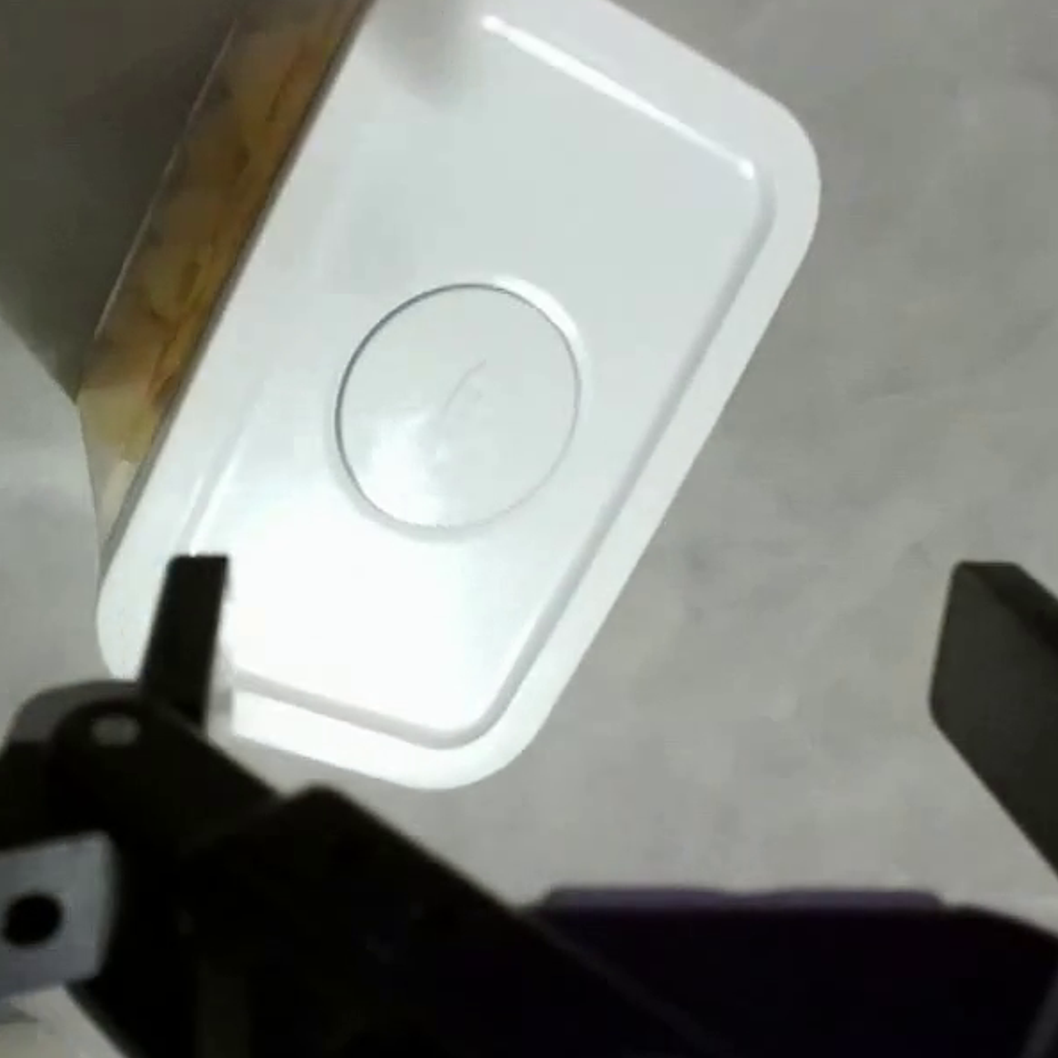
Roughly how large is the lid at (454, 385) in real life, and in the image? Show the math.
True size ≈ 16.2 cm
Edge pixels: (273, 744), (640, 21)
Size in the image = √((640 − 273)² + (744 − 21)²) = 811 px
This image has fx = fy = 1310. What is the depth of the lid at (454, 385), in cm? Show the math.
Distance from the camera = focal length × true size ÷ size in the image = 1310 × 16.2 ÷ 811 = 26.2 cm
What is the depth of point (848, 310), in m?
0.465
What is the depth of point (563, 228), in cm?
25.1
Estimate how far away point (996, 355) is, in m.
0.487
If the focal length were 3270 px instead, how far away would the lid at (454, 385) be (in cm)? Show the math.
Distance from the camera = focal length × true size ÷ size in the image = 3270 × 16.2 ÷ 811 = 65.3 cm
